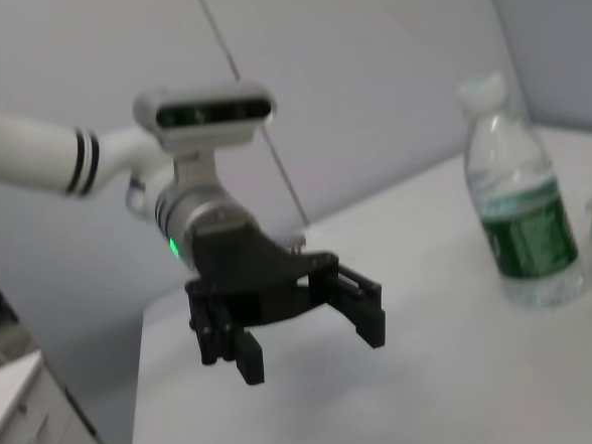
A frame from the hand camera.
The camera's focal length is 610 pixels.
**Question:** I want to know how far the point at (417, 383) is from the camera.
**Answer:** Maybe 0.45 metres.

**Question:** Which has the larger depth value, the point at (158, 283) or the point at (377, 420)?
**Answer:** The point at (158, 283) lies farther out.

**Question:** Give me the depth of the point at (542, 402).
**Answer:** I'd estimate 0.38 metres.

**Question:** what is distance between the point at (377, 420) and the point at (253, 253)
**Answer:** My estimate is 0.16 metres.

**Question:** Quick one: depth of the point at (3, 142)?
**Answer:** Looks like 0.48 metres.

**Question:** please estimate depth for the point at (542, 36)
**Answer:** I'd say 0.78 metres.

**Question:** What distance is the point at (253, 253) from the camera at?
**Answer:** Depth: 0.37 metres.

